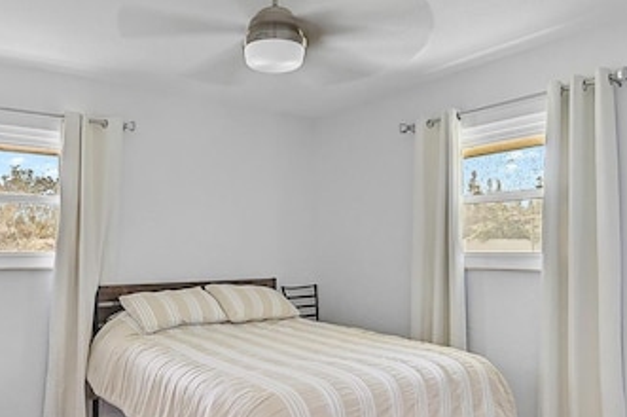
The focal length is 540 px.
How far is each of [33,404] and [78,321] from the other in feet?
2.07

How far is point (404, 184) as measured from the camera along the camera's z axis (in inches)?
162

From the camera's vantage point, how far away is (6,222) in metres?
3.35

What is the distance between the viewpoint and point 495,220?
3.61 metres

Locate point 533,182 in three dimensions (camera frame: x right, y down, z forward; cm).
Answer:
(132, -14, 344)

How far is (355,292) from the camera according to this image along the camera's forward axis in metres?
4.48

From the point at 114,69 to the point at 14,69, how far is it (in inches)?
25.4

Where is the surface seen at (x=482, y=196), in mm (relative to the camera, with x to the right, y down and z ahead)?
(1077, -65, 3642)

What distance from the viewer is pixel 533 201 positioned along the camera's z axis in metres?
3.44

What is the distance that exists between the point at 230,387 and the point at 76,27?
6.83 feet

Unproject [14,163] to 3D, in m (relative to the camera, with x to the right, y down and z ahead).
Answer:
(-2.00, -0.29, 3.42)

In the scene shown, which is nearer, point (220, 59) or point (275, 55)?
point (275, 55)

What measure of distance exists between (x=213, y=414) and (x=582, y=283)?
2.07 meters

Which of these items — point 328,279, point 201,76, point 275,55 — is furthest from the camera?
point 328,279

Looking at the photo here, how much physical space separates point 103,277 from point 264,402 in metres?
2.09

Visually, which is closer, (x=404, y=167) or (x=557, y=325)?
(x=557, y=325)

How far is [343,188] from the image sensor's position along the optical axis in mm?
4648

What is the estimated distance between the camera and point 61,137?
139 inches

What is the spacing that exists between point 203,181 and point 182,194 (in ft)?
0.71

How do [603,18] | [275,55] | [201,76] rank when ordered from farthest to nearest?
[201,76], [603,18], [275,55]

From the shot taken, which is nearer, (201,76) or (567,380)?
(567,380)

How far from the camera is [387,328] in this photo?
4172 millimetres

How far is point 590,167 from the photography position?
10.0 feet
